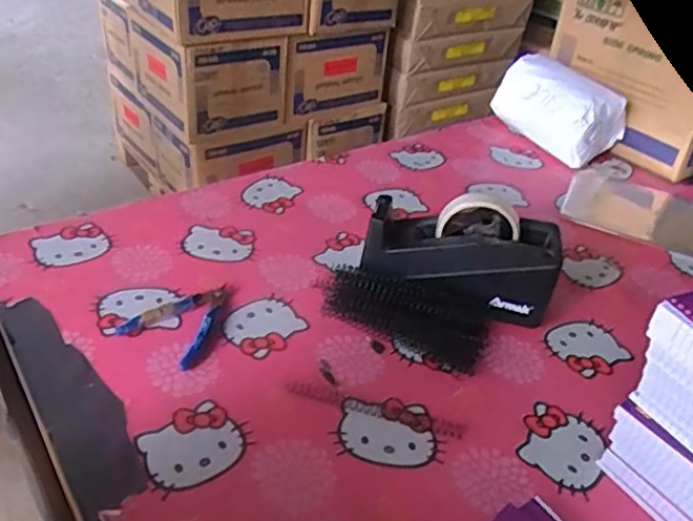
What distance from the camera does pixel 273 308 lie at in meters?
0.657

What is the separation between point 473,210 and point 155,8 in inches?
73.30

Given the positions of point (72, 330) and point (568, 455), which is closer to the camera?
point (568, 455)

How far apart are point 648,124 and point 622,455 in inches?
25.89

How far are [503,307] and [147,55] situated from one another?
6.040 feet

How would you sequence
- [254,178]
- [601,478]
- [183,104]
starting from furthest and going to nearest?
[183,104]
[254,178]
[601,478]

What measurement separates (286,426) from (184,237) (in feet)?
1.007

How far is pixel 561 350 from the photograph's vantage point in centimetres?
65.3

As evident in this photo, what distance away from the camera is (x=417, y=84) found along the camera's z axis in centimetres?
259.4

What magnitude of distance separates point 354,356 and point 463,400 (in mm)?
112

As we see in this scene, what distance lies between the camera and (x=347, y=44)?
2232 mm

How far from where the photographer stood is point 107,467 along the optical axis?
48.4cm

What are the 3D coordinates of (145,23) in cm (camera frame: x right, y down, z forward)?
(-70.8, -83.4, 221.5)

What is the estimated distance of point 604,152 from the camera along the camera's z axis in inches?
41.35

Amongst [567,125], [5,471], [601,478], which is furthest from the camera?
[5,471]

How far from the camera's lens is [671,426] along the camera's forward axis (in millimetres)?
479

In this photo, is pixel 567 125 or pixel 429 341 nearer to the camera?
pixel 429 341

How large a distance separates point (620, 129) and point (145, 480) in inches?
34.94

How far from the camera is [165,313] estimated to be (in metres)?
0.627

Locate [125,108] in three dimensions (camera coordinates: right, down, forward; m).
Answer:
(-0.843, -0.578, 2.398)

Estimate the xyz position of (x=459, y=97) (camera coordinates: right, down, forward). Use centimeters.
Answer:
(48.8, -70.6, 272.1)

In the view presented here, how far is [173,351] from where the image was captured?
58.9 centimetres
